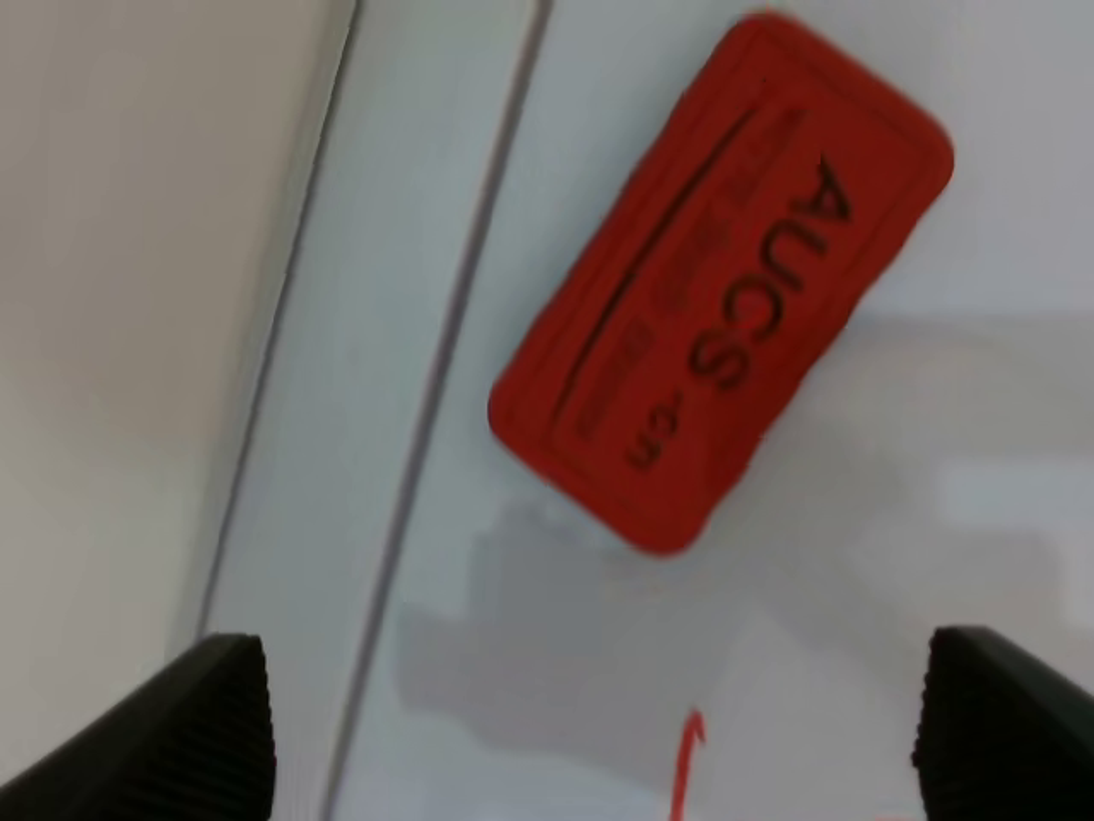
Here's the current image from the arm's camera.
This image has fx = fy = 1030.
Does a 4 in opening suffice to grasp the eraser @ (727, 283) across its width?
Yes.
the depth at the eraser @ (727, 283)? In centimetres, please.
About 21.6 cm.
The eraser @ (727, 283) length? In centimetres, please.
It's 10.6 cm long.
